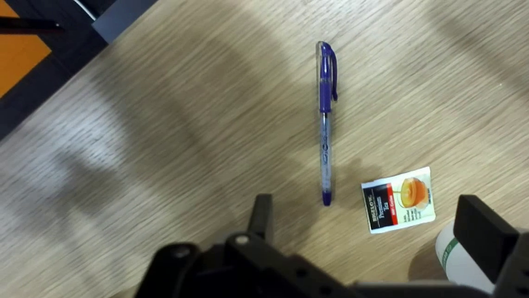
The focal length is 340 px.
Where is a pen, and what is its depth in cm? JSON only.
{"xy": [326, 56], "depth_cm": 26.5}
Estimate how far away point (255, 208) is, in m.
0.141
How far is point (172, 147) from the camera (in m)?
0.292
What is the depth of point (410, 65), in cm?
27.8
